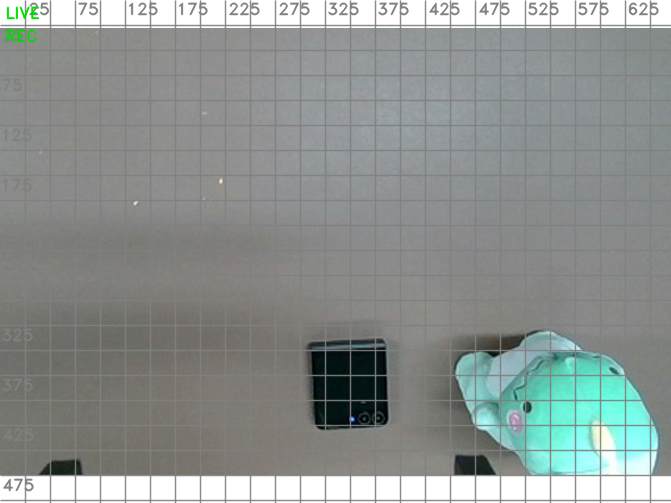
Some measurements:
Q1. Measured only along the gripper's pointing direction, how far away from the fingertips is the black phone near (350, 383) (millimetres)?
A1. Approximately 414 mm

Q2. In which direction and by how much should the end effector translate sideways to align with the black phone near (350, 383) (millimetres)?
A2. Right 52 mm

